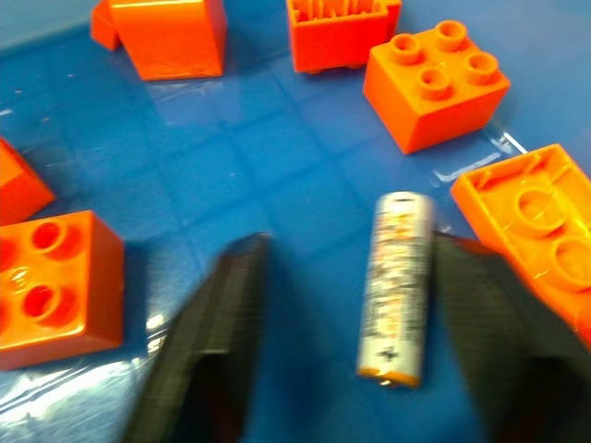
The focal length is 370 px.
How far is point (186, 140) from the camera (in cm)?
13.1
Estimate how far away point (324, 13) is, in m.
0.12
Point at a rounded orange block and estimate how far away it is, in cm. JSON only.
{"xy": [524, 203], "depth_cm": 10.0}
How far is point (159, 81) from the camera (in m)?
0.14
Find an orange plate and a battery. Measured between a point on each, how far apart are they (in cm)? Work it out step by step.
Orange plate: at (60, 262), depth ~ 8.8 cm
Battery: at (397, 291), depth ~ 9.1 cm
Offset across the image ~ 8.3 cm
Depth offset = 9.1 - 8.8 = 0.3 cm
Total distance = sqrt(offset across the image**2 + depth offset**2) = sqrt(8.3**2 + 0.3**2) = 8.3 cm
